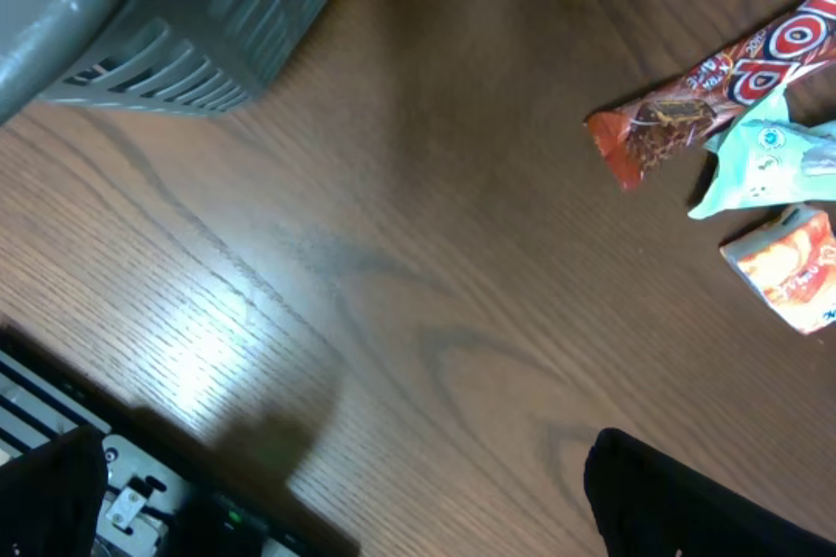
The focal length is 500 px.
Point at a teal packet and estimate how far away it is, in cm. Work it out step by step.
Location: (776, 170)
Opposite edges: (753, 107), (767, 205)
Size in pixels = sqrt((767 - 753)^2 + (205 - 107)^2) = 99 px
Physical size: about 5.7 cm
Distance from the camera = focal length * physical size / size in pixels = 500 * 5.7 / 99 = 28.8 cm
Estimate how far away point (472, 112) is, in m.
0.316
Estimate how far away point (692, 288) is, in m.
0.334
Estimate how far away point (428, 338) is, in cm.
34.1
